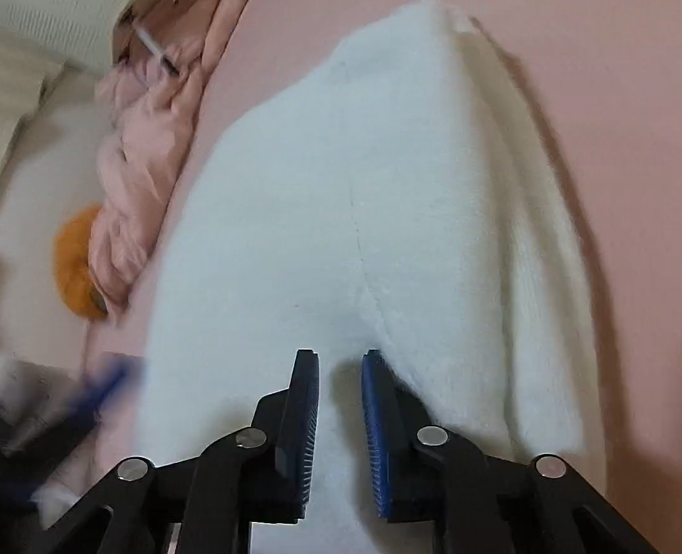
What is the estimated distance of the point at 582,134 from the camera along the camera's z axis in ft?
0.387

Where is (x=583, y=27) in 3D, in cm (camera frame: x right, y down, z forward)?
(10.9, -11.0, 12.0)

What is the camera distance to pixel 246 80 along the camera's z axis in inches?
20.97

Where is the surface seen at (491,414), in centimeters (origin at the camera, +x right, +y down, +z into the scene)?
(3.9, 3.6, 9.0)

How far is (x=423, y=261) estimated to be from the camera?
11.7 cm

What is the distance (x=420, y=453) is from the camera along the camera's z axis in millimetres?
72

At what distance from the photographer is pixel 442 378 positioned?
0.097 metres

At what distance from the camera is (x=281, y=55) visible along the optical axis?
434 millimetres

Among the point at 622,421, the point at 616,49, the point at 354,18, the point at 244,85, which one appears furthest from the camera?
the point at 244,85

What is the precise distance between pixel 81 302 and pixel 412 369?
107.8 cm

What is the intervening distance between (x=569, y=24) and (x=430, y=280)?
0.142m

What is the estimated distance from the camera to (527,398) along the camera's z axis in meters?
0.091

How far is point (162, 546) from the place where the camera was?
0.054 meters

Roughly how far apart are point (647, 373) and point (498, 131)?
0.097 m

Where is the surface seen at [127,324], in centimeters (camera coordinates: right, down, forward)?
(-46.5, 10.7, 75.2)

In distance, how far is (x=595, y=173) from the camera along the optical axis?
112 millimetres

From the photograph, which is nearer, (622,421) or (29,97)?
(622,421)

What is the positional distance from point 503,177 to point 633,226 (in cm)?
4.8

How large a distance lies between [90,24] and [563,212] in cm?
189.8

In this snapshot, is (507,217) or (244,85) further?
(244,85)

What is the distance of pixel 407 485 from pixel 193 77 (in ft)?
3.369

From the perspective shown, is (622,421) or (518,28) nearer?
(622,421)

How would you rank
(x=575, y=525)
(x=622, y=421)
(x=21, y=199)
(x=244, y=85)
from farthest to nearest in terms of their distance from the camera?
(x=21, y=199), (x=244, y=85), (x=622, y=421), (x=575, y=525)
